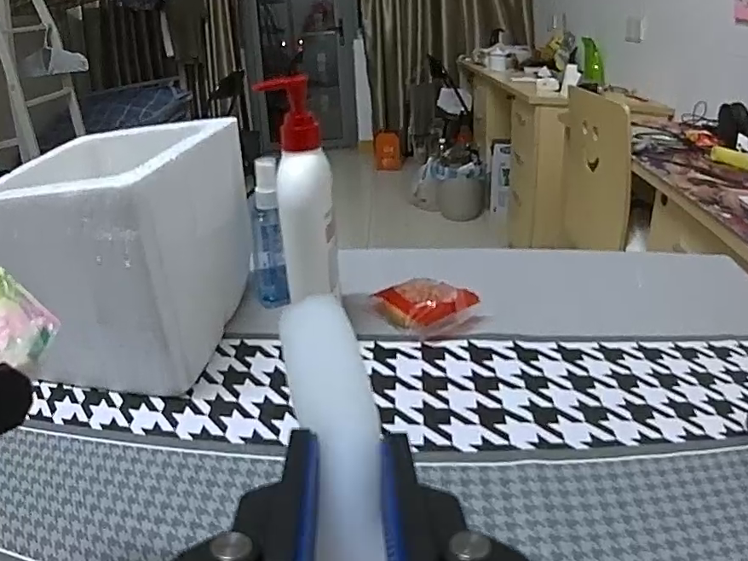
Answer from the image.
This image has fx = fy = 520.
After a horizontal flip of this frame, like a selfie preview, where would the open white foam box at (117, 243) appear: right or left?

Right

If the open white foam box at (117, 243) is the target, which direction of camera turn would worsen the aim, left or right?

Right

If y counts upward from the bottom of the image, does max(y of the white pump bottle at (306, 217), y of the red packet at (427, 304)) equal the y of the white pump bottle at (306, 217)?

Yes

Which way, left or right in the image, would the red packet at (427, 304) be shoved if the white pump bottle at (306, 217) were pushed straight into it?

Right

